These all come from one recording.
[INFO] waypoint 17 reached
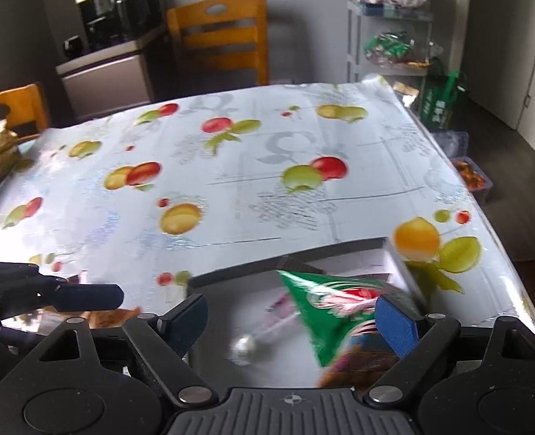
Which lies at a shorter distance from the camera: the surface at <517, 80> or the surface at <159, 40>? The surface at <159, 40>.
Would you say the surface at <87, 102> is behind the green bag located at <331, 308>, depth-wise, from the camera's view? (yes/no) Yes.
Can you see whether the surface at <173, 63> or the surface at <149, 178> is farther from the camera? The surface at <173, 63>.
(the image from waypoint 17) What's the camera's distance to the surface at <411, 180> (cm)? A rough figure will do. 38 centimetres.
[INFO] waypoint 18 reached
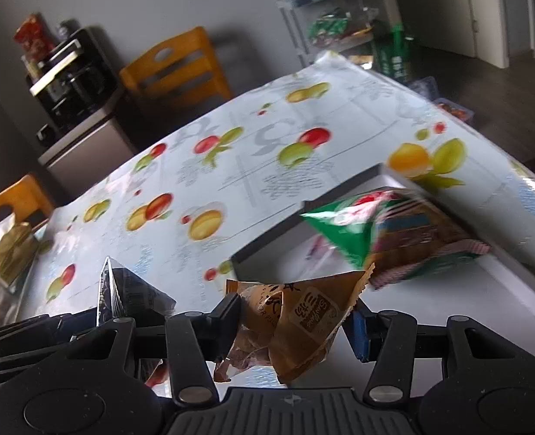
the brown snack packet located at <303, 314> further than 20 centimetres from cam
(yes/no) No.
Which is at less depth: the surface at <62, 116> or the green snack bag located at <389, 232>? The green snack bag located at <389, 232>.
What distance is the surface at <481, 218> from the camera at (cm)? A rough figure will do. 26 centimetres.
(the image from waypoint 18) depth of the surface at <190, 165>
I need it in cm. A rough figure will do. 57 centimetres.
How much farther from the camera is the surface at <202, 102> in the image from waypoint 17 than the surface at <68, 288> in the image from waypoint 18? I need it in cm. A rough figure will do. 14 centimetres.
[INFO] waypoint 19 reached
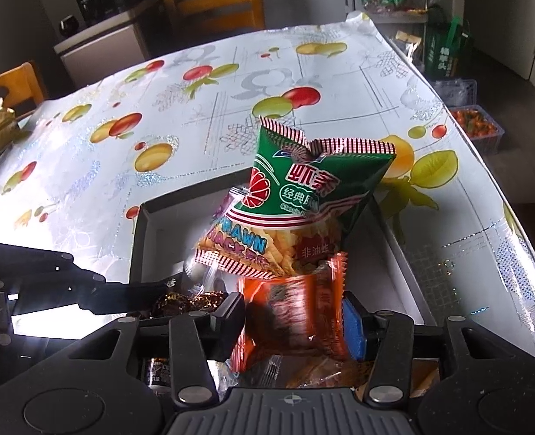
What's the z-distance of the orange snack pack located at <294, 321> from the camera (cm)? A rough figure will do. 13 centimetres.
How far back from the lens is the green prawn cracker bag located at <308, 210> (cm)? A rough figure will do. 19 centimetres.
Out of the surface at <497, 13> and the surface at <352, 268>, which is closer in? The surface at <352, 268>.
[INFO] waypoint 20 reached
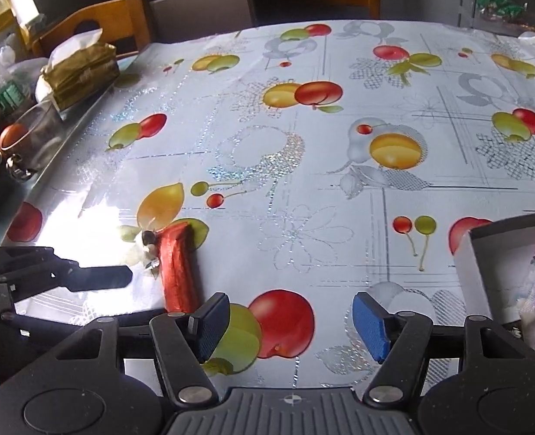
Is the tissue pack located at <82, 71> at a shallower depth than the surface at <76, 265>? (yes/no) No.
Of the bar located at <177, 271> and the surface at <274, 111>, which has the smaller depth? The bar located at <177, 271>.
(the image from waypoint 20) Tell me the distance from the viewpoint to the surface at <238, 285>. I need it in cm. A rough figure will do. 25 centimetres.
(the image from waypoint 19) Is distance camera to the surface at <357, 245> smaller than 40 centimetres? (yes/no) Yes.
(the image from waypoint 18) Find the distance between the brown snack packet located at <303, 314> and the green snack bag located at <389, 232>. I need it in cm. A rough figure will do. 12 centimetres.
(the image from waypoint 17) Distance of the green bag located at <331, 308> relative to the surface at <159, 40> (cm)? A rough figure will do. 134 centimetres.
